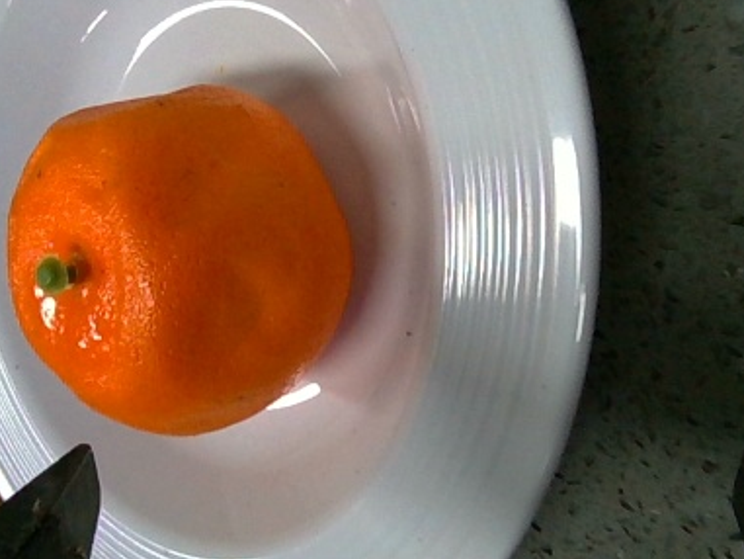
Input: What distance along the pointing axis separates the jaws from the orange?
Output: 0.045m.
Input: how much do we shift the wrist sideways to center the fingers on the orange
Output: 0.035m to the left.
Input: For the orange, give the up-or-down offset from the gripper's boresight in the wrist image.
Output: 0.007m up.
